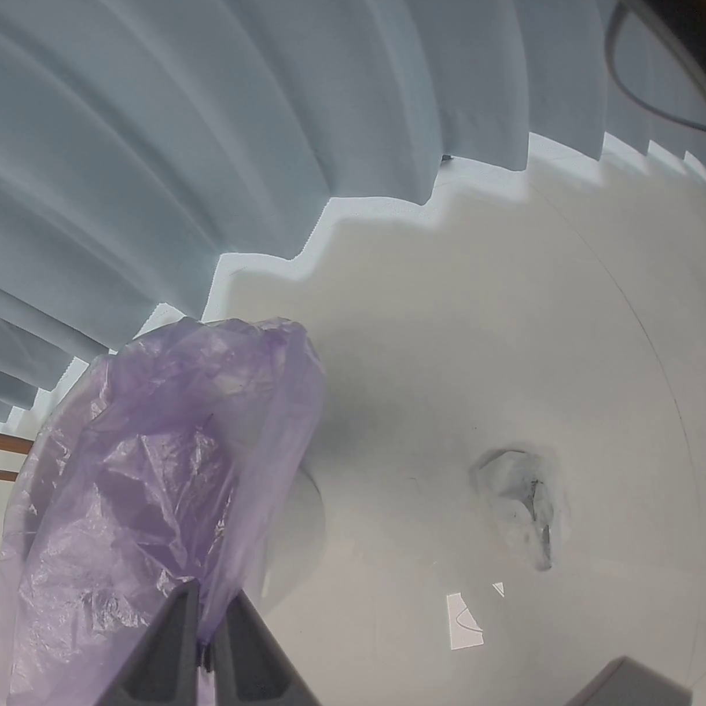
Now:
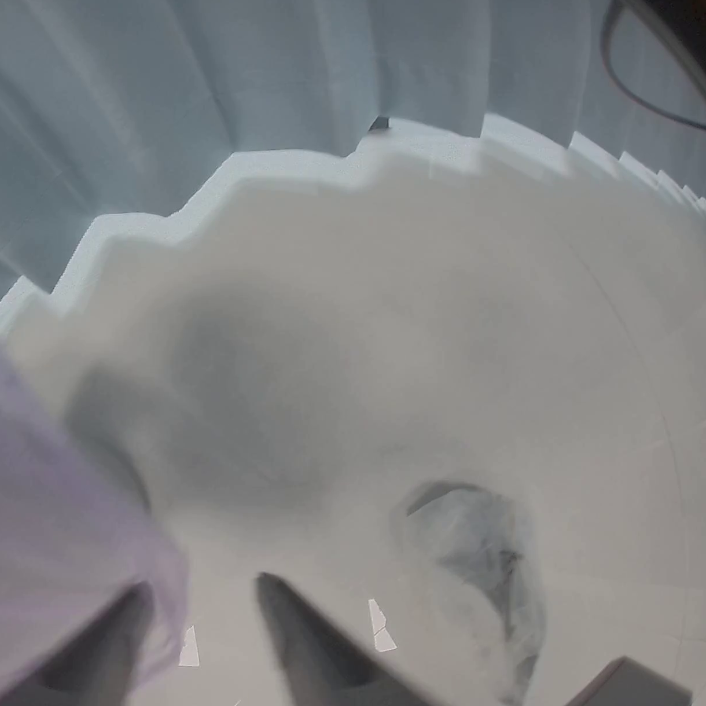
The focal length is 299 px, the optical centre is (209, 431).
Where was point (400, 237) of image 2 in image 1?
[468, 274]
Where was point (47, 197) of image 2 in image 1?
[188, 242]
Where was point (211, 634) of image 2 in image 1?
[355, 556]
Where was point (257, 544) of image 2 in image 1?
[384, 492]
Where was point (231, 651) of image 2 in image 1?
[368, 567]
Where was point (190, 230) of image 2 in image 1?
[309, 268]
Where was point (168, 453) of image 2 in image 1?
[318, 437]
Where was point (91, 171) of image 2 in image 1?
[223, 221]
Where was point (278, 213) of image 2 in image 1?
[377, 255]
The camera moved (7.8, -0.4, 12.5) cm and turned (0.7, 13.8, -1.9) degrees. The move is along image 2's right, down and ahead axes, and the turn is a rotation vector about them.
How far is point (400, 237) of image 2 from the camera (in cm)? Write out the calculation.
Match in image 1: (468, 274)
Lens distortion: too large to triangulate
Depth by eye ~ 21.1 cm
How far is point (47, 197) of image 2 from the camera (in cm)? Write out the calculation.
Match in image 1: (188, 242)
Lens distortion: too large to triangulate
Depth by eye ~ 28.5 cm
